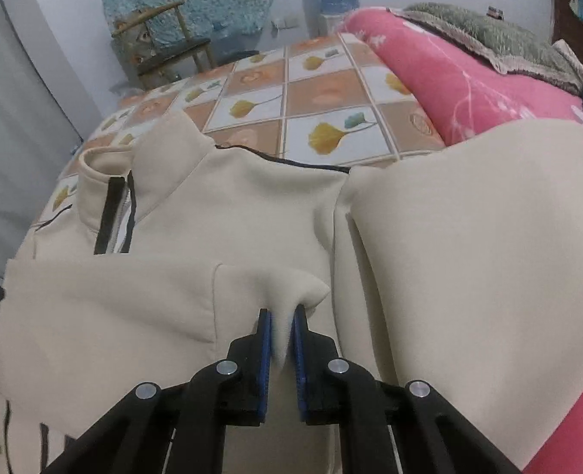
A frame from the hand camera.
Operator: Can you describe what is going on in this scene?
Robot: A black gripper is reaching down to a cream-coloured piece of fabric and pinching a fold of it. The fabric lies on a patterned sheet, with a bright pink cloth beside it. Some furniture is partly visible in the background.
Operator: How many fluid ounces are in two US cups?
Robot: 16 fluid ounces
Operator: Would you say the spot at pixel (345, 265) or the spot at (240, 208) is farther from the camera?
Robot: the spot at (240, 208)
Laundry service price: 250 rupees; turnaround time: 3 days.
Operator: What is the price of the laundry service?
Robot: The laundry service costs 250 rupees.
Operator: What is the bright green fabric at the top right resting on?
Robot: That fabric is pink, not green.
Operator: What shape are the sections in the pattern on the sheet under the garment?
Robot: The sections are squares, laid out in a checked grid.
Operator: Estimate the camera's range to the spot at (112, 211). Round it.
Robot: approximately 0.21m
